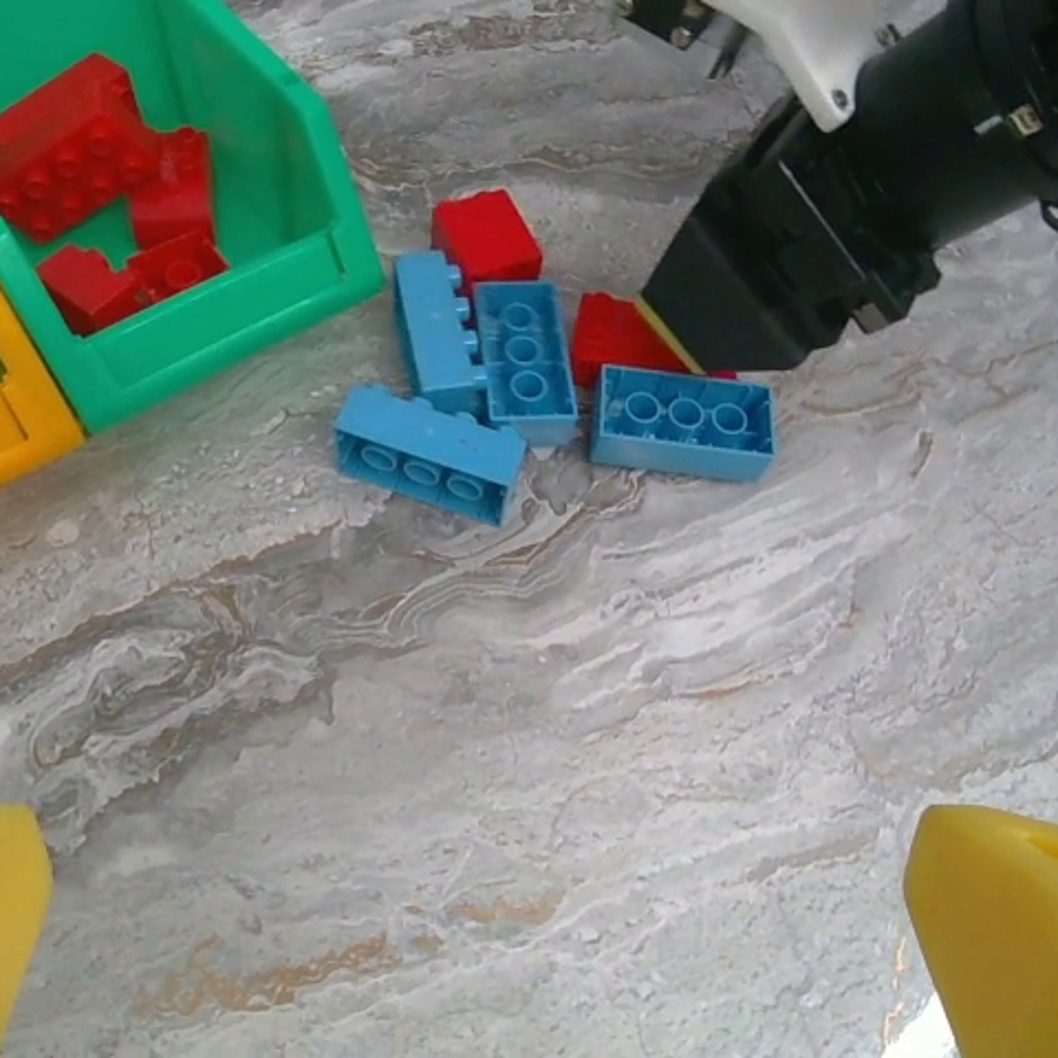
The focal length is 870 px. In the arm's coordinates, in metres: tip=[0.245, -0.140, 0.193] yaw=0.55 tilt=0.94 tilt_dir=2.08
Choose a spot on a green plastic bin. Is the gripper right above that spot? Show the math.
Green plastic bin: at (232, 309)
Where the gripper would land: (445, 940)
Error right in the image: about -0.077 m
Error up in the image: about 0.195 m
Image right, in the arm's axes = (cos(yaw), sin(yaw)) = (cos(0.55), sin(0.55)) = (0.853, 0.523)
Image up, in the arm's axes = (-sin(yaw), cos(yaw)) = (-0.523, 0.853)
Move = error right * image right + error up * image up = -0.077 * (0.853, 0.523) + 0.195 * (-0.523, 0.853) = (-0.168, 0.126) m
New position = tip + move = (0.245, -0.140) + (-0.168, 0.126) = (0.077, -0.014) m
Length of the move = sqrt((-0.168)^2 + 0.126^2) = 0.210 m
Lined up (within 0.02 m)? 0.210 >= 0.02, so no
